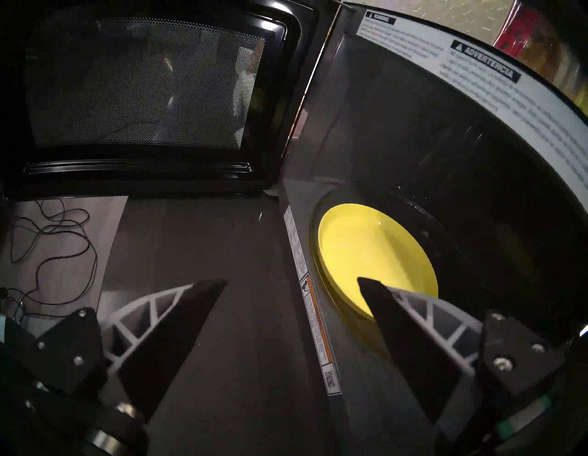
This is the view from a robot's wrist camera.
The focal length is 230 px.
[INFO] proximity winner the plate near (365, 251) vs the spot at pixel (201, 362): spot at pixel (201, 362)
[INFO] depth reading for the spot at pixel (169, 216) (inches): 12
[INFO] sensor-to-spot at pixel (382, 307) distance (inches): 4
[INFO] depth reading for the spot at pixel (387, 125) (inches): 14
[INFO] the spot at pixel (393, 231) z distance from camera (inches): 14
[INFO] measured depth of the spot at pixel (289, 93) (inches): 11
